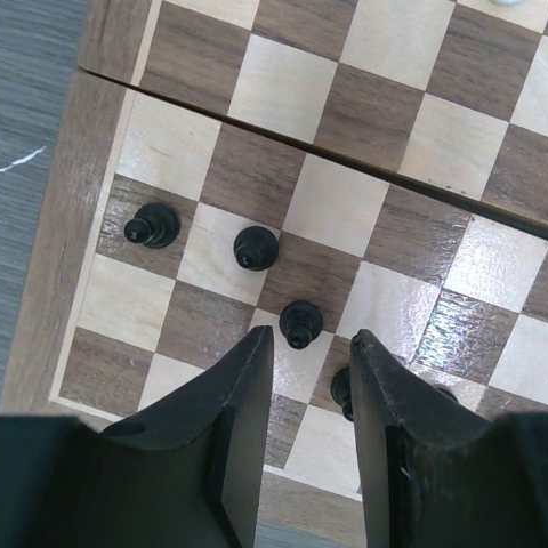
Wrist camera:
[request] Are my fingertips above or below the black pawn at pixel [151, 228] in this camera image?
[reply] below
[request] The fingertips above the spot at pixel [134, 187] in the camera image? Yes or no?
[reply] no
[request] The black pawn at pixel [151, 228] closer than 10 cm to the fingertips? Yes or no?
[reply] yes
